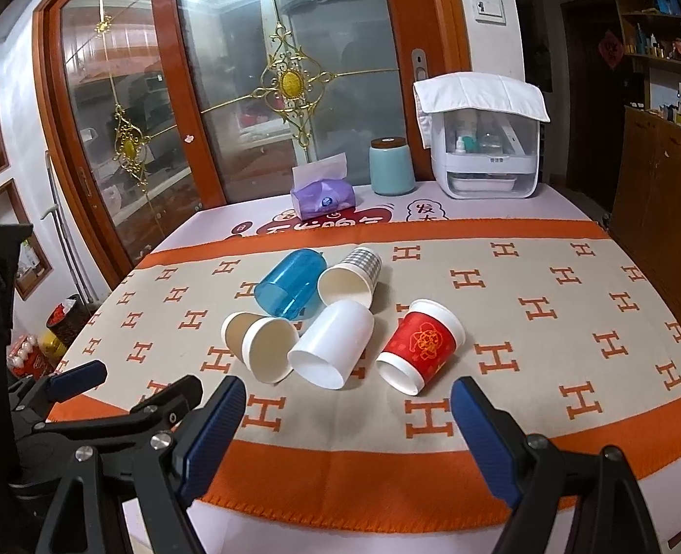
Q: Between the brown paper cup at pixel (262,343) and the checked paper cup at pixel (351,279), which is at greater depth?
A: the checked paper cup
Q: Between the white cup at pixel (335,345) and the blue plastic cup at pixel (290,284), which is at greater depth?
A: the blue plastic cup
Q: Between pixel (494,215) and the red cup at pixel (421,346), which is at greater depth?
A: pixel (494,215)
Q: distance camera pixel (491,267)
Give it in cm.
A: about 42.1 cm
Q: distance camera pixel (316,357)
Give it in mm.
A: about 276 mm
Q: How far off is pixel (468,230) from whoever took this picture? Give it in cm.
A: about 52.0 cm
